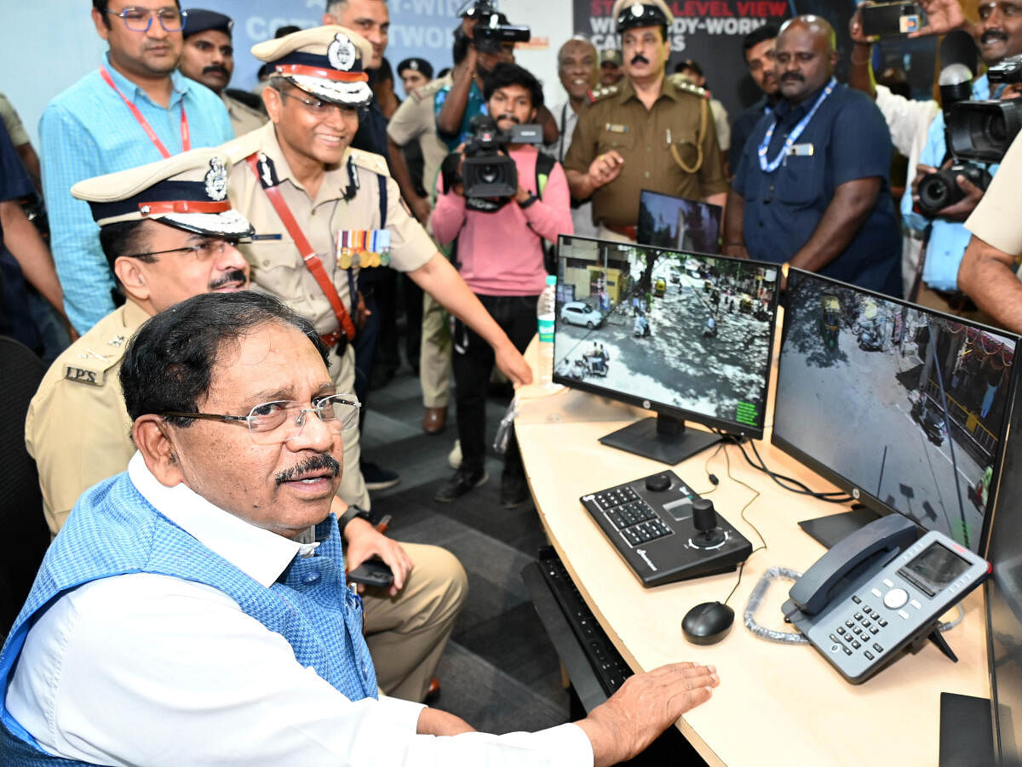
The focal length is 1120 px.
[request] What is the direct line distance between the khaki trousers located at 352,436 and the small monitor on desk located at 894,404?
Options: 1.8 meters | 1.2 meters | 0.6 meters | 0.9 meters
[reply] 1.2 meters
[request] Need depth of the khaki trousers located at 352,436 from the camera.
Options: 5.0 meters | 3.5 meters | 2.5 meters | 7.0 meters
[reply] 2.5 meters
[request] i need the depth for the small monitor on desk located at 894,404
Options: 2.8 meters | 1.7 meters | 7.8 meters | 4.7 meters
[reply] 1.7 meters
